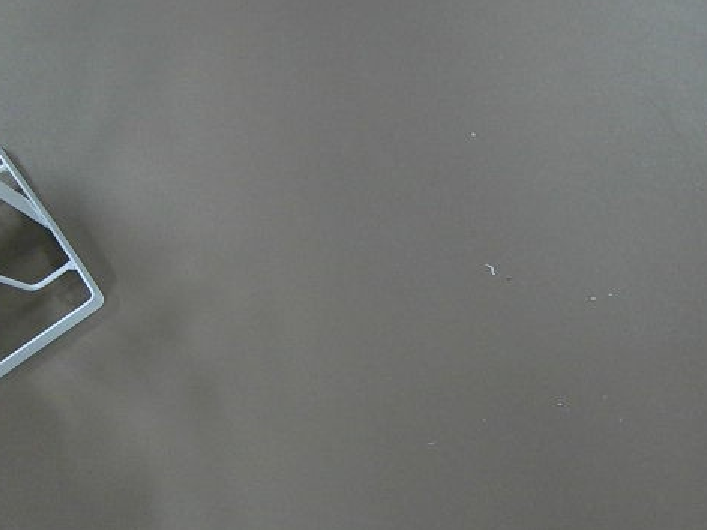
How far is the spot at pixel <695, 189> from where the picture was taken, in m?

about 0.41 m

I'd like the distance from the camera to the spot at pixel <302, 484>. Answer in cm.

about 38 cm

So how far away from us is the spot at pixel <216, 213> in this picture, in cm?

about 42 cm

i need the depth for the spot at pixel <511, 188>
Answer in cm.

about 42 cm

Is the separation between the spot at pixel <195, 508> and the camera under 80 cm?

yes

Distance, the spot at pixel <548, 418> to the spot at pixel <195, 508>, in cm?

about 20 cm

